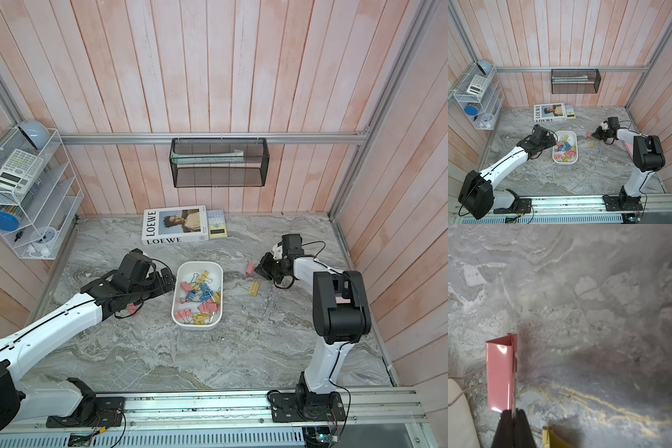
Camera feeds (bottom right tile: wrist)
In three-dimensional space, how far apart are the spot at (523, 371) and the pink clip @ (500, 373) in millimetres? Roughly is fine. Say it as you would aloud. Answer: Thirty-four millimetres
How far is the spot at (632, 317) from me, looking through this camera in millimetres? Roughly is fine. Say it as you would aloud. Answer: Ninety-five millimetres
Who is nearer to the camera, the pink clip @ (500, 373) or the spot at (523, 371)? Answer: The pink clip @ (500, 373)
Between the spot at (667, 264) and the spot at (580, 384), how much farther out is the latter in millimetres? Roughly is fine. Say it as you would aloud. Answer: Thirty-four millimetres
Quick one: depth of the spot at (474, 267) in millimetres? Roughly is fine. Say it as you would aloud. Answer: One hundred thirty-six millimetres
